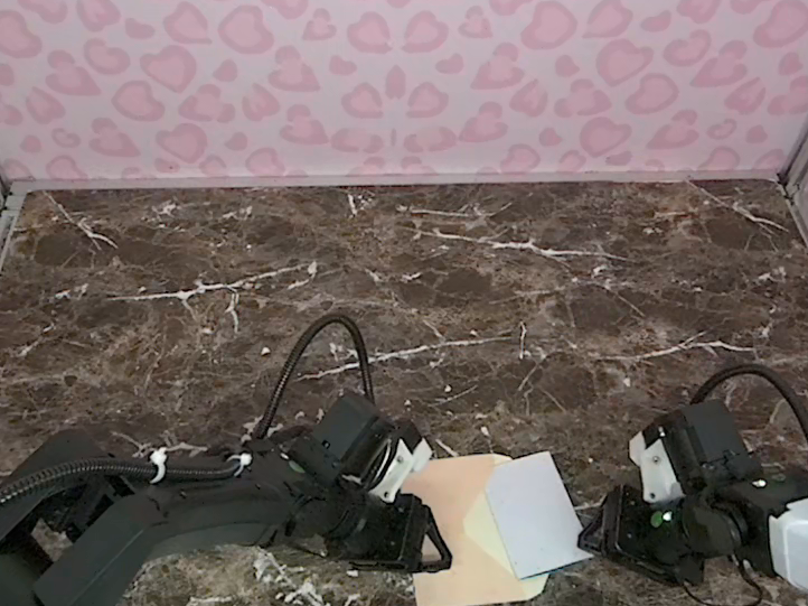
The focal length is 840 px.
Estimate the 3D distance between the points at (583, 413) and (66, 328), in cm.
65.2
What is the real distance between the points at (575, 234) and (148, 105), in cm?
62.2
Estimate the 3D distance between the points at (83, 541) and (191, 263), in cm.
69.0
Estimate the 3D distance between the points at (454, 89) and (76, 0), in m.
0.50
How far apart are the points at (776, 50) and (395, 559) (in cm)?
82.6
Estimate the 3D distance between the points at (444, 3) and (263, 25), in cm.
23.3
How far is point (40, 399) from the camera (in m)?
1.01
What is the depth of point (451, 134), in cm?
121.2
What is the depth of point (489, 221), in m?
1.19
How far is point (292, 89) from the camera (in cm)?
114.2
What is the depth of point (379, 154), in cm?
123.7
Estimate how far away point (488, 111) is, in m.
1.18
